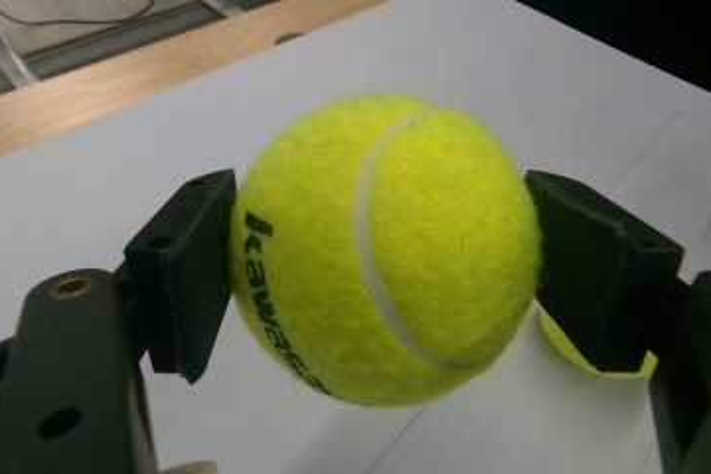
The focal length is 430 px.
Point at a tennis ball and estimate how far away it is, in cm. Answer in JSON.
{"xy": [388, 237], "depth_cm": 7.5}
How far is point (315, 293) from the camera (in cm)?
8.0
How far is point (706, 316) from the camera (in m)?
0.065
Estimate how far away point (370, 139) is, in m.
0.081
